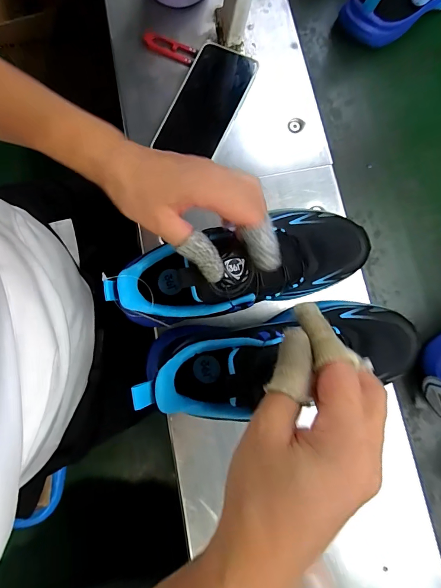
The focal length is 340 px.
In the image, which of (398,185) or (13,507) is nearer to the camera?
(13,507)

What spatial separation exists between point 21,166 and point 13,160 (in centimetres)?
1.2

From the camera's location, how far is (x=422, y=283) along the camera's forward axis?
450mm

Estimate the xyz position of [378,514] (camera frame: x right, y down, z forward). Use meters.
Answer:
(0.217, 0.313, 0.653)

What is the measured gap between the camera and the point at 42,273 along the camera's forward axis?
282 mm

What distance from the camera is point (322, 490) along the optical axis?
191 millimetres

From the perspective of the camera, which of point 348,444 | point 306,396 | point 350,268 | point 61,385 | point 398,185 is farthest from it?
point 398,185

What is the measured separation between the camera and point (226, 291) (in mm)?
286

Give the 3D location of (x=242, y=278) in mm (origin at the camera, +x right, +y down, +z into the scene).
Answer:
(11, -18, 278)

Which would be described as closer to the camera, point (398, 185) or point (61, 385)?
point (61, 385)

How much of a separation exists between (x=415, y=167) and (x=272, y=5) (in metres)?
0.27

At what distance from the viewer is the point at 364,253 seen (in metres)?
0.36

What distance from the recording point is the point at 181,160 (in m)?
0.23

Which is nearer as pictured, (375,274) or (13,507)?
(13,507)

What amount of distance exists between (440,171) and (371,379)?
34.6 cm

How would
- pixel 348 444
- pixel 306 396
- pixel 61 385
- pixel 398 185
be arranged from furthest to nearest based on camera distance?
pixel 398 185, pixel 61 385, pixel 306 396, pixel 348 444

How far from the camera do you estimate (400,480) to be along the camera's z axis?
26.20 inches

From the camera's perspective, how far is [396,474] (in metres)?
0.67

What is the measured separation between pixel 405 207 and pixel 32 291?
42.1cm

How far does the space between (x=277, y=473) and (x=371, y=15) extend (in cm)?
48.3

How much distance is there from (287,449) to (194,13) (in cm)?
49.3

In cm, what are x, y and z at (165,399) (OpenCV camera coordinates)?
(-4.9, 7.4, 27.8)

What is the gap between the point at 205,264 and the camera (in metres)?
0.25
